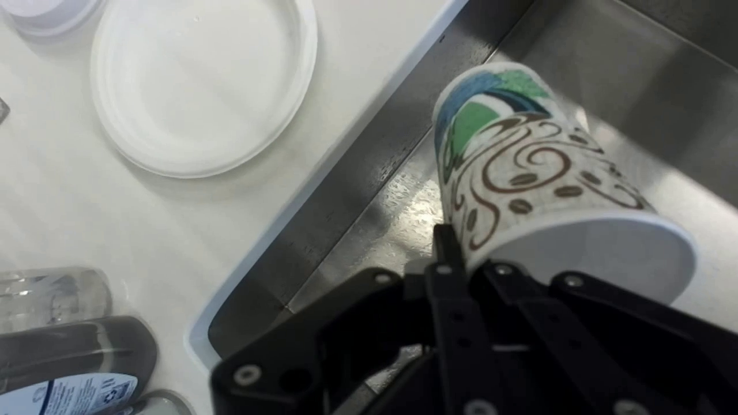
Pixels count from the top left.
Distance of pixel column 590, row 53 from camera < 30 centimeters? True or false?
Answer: false
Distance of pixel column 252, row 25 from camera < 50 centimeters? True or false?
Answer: true
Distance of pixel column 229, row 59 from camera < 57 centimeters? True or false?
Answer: true
